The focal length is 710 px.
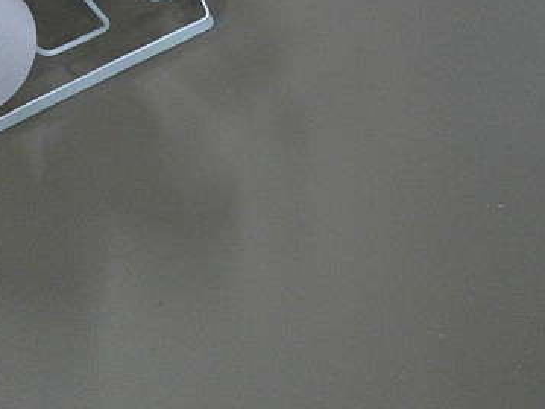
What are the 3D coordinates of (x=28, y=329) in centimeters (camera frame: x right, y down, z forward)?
(-13.8, 7.0, 42.2)

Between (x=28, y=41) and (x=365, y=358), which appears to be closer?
(x=28, y=41)

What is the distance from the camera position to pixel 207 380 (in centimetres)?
40.5

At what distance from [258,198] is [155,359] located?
10.6 cm

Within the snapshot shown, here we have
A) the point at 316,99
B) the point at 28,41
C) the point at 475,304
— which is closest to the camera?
the point at 28,41

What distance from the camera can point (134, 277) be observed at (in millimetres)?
419

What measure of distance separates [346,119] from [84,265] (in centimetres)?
17.5

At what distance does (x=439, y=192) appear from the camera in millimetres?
404

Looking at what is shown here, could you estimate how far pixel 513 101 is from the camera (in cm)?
40.7

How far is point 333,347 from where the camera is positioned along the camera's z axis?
399 mm

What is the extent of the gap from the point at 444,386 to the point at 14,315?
0.806 feet

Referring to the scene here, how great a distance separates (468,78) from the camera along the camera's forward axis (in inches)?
16.24

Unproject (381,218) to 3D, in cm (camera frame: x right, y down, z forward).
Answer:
(6.3, 0.8, 40.6)

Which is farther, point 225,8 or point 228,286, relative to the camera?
point 225,8

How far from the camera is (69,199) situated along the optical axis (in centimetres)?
43.1

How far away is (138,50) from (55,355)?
181mm

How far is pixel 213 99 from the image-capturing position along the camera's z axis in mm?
430

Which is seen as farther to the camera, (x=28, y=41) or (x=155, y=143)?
(x=155, y=143)

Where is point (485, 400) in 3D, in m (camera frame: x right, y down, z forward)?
(0.115, 0.106, 0.384)

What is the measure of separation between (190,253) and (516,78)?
0.718 feet

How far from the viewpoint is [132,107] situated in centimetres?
43.5

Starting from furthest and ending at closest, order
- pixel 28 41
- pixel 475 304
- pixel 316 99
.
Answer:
pixel 316 99 → pixel 475 304 → pixel 28 41

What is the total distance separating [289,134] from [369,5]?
96 mm
